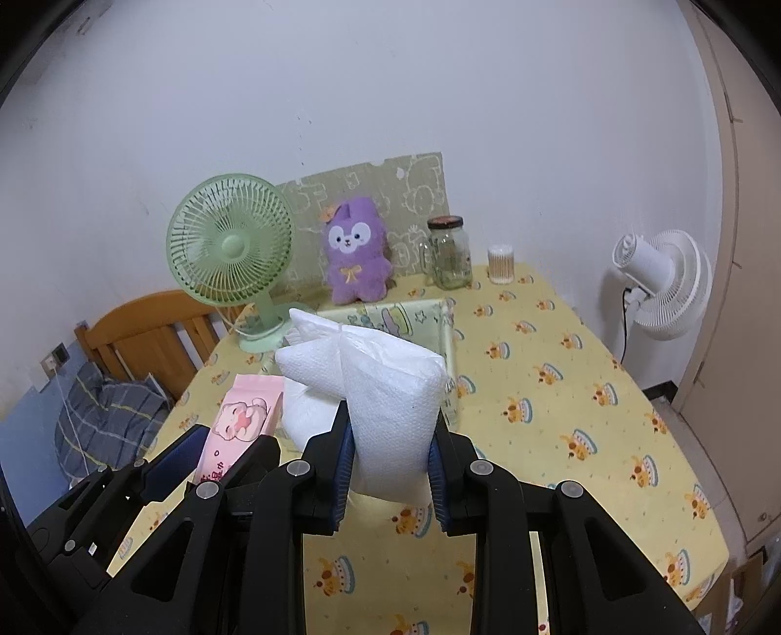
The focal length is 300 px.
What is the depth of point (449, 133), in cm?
54.0
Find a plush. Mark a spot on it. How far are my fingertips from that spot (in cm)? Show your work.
Where the fingertips would meet: pixel (390, 417), depth: about 12.9 cm
Plush: pixel (354, 234), depth: about 58.9 cm
Ahead = object depth - fingertip depth = 58.9 - 12.9 = 46.0 cm
Right of the fingertips: about -7.1 cm
Down from the fingertips: about -24.0 cm
Total distance = sqrt(ahead^2 + right^2 + down^2) = sqrt(46.0^2 + (-7.1)^2 + (-24.0)^2) = 52.4 cm
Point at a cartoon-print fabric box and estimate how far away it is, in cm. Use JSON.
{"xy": [424, 323], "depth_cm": 37.3}
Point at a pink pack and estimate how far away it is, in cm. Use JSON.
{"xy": [250, 411], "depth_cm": 14.5}
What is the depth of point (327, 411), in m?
0.128
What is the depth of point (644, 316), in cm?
54.5
